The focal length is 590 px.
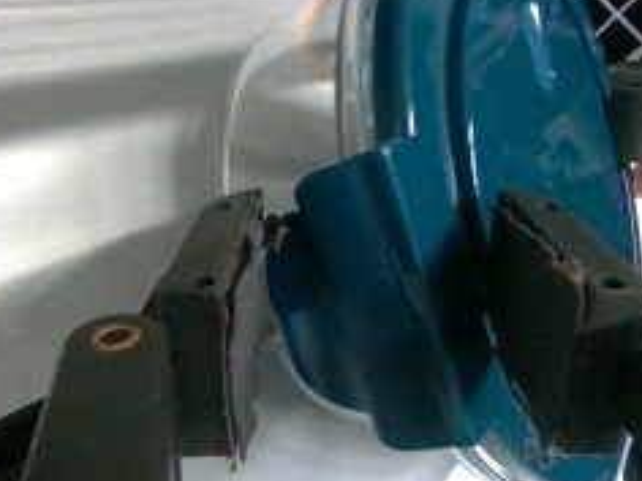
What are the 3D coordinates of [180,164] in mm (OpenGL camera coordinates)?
(-41, 22, -171)

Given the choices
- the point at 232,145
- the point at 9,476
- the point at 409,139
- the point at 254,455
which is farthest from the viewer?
the point at 232,145

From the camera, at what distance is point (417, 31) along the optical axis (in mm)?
94

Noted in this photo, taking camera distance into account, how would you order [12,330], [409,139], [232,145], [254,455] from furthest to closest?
1. [232,145]
2. [254,455]
3. [12,330]
4. [409,139]

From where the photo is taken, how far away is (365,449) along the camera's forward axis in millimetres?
172

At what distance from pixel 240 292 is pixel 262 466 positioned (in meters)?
0.09

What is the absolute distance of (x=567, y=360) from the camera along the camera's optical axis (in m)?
0.07

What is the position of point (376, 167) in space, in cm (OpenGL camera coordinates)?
(0.8, 1.1, -8.5)

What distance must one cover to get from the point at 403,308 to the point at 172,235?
85 millimetres

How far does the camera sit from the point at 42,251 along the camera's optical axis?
0.13 meters

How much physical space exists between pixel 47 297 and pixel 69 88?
0.07 meters

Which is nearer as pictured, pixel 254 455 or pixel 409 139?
pixel 409 139

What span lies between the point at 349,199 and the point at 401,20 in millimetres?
31

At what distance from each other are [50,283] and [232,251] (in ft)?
0.22

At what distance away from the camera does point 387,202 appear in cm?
8.6

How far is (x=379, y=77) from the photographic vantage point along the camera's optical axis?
0.307 feet

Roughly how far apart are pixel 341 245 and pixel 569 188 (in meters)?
0.10

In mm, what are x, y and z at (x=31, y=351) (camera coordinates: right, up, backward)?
(-59, -23, -120)

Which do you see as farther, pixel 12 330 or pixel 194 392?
pixel 12 330

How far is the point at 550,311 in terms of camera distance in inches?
3.04

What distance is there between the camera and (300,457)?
0.521ft

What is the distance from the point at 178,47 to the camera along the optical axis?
198mm

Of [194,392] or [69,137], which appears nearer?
[194,392]
